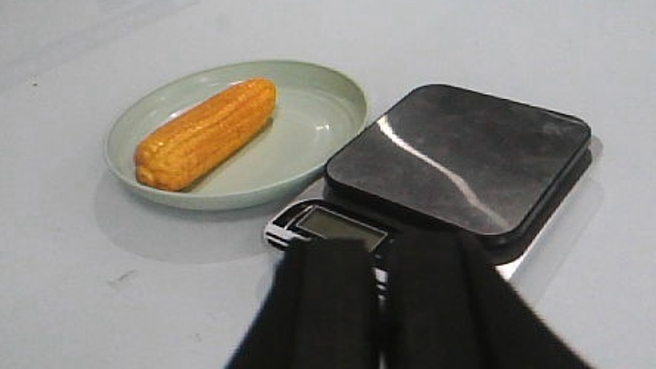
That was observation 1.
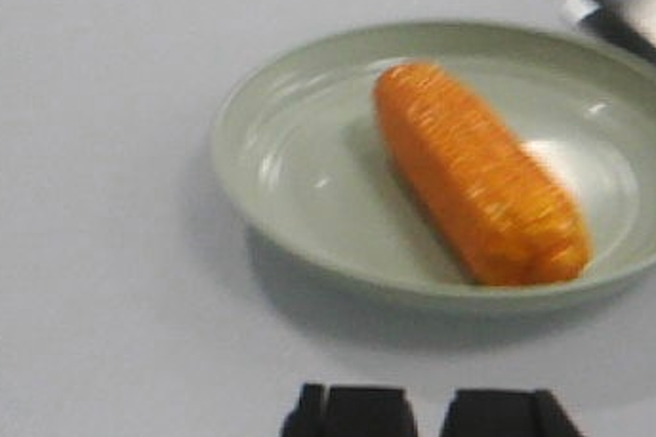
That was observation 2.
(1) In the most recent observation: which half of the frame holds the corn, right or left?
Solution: right
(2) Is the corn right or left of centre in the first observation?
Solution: left
